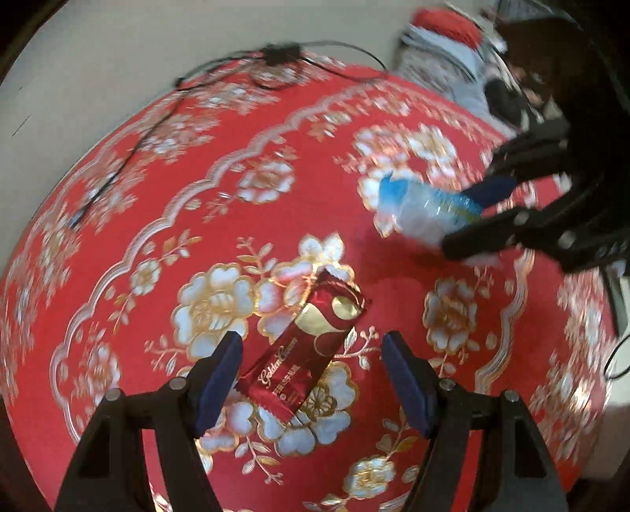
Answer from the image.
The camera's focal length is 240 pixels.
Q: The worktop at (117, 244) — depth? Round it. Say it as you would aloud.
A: Sixteen centimetres.
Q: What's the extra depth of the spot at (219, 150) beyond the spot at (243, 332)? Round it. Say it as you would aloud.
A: Seven centimetres.
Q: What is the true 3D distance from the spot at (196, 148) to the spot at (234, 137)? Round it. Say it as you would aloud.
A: Four centimetres.
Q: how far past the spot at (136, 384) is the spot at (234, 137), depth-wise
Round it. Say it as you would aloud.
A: Nine centimetres.
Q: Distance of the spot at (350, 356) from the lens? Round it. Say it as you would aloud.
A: Twelve centimetres.
